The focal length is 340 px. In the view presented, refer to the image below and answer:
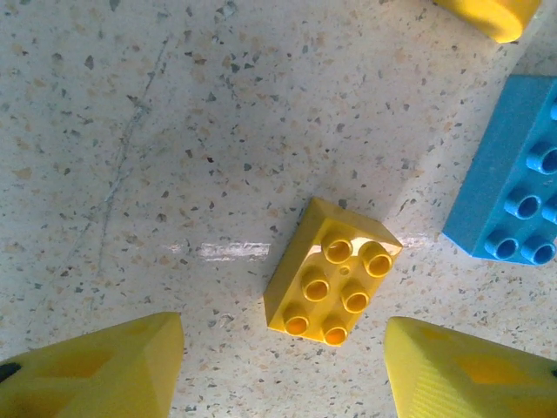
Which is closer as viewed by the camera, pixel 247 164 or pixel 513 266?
pixel 247 164

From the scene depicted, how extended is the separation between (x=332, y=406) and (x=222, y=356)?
0.068 m

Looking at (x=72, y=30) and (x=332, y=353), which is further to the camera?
(x=332, y=353)

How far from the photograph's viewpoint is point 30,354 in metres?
0.067

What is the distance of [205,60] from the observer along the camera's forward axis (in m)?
0.104

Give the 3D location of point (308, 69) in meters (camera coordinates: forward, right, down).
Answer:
(0.109, 0.010, -0.045)

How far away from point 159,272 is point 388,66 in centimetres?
11.1

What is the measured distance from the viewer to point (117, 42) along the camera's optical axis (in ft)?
0.324

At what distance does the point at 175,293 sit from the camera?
0.135 m

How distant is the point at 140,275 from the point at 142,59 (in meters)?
0.077

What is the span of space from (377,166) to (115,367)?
0.334 ft

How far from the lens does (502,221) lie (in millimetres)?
117

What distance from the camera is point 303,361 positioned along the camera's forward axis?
0.159 meters

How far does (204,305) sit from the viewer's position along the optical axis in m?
0.139

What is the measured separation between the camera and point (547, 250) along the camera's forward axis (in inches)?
4.76

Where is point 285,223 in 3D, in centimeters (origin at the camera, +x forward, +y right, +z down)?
(12.9, 0.3, 0.6)

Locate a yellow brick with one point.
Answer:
(331, 274)

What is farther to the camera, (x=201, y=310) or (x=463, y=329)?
(x=463, y=329)
